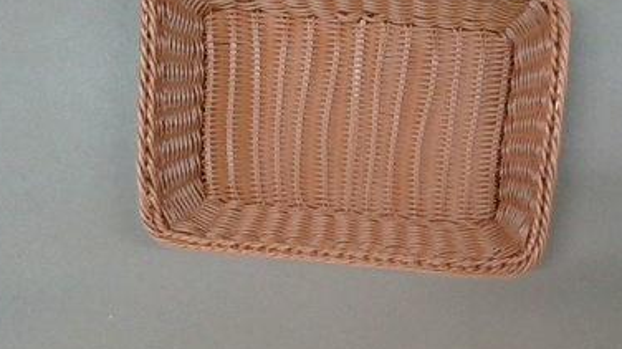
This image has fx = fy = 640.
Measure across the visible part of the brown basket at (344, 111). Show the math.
True size ≈ 34.2 cm
Edges: (140, 92), (560, 131)
Apparent size = √((560 - 140)² + (131 - 92)²) = 422 px
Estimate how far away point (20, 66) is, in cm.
57.3
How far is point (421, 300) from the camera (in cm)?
61.2
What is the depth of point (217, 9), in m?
0.56
